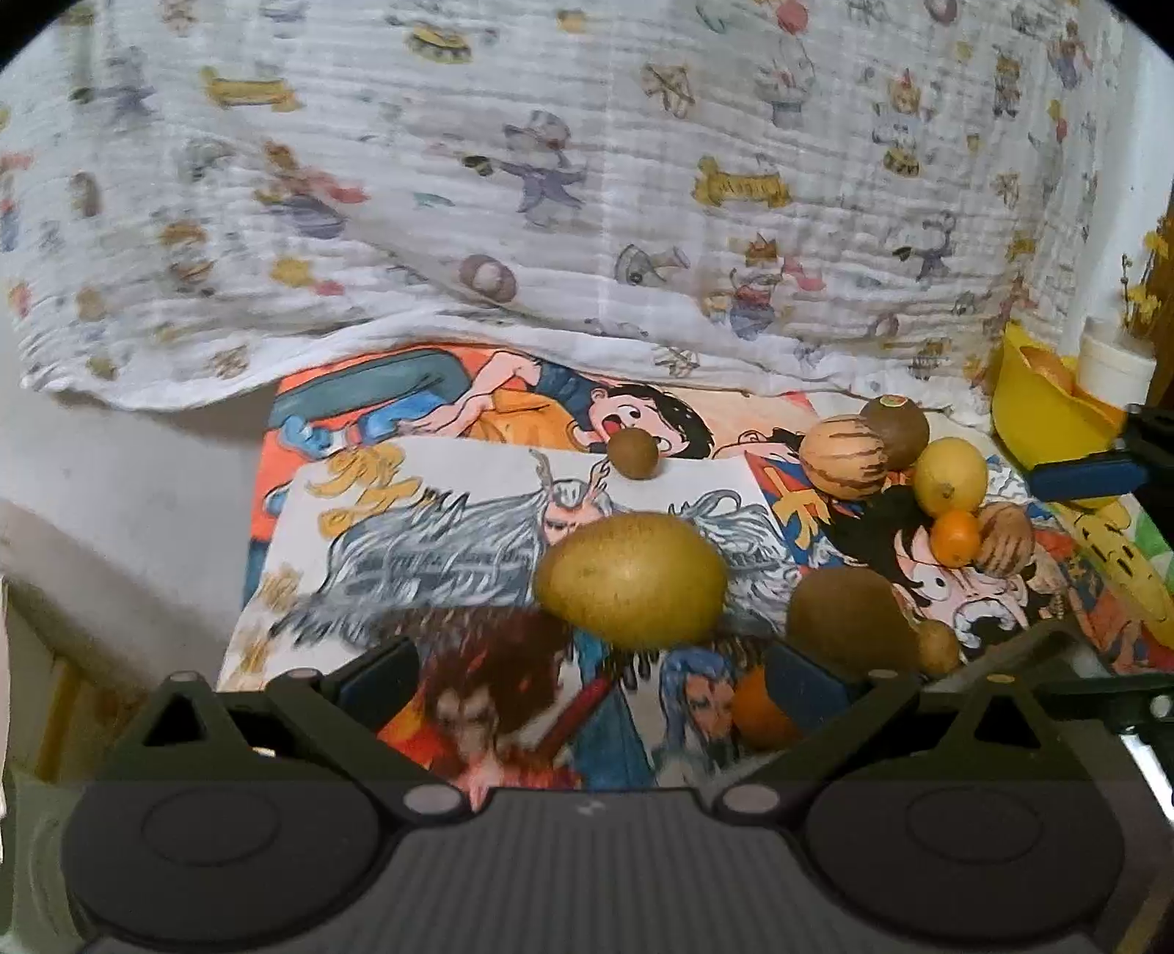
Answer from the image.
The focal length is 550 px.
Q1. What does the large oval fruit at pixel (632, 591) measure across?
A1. 52 mm.

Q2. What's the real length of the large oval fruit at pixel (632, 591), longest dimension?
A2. 74 mm.

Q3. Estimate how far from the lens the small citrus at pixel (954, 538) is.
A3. 268 mm.

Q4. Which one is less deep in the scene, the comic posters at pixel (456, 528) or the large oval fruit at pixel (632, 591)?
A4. The large oval fruit.

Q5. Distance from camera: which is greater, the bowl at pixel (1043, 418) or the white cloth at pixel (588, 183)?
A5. The bowl.

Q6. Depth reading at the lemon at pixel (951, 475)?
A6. 281 mm.

